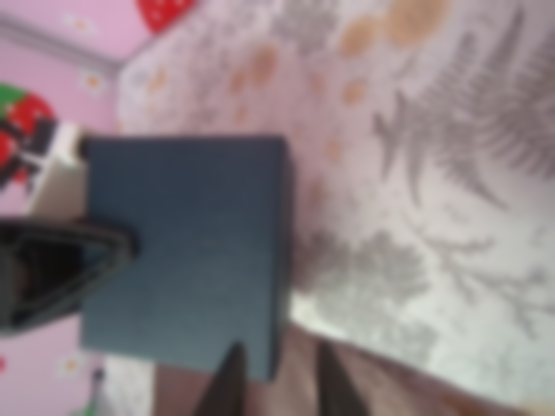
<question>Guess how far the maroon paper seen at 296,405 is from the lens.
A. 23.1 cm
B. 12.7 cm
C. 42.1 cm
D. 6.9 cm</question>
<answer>A.</answer>
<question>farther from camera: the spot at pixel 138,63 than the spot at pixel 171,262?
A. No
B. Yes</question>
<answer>B.</answer>
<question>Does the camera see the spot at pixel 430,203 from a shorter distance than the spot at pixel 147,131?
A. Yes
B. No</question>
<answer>A.</answer>
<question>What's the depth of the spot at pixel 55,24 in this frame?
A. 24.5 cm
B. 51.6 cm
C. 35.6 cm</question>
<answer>B.</answer>
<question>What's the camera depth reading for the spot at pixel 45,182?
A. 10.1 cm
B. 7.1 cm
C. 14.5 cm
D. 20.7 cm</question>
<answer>D.</answer>
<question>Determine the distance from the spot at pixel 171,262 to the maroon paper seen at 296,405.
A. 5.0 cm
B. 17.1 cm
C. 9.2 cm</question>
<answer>B.</answer>
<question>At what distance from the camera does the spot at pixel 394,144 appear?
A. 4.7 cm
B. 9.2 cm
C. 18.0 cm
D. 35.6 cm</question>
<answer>C.</answer>
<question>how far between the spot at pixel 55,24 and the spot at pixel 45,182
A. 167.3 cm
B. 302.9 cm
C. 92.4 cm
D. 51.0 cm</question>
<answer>D.</answer>
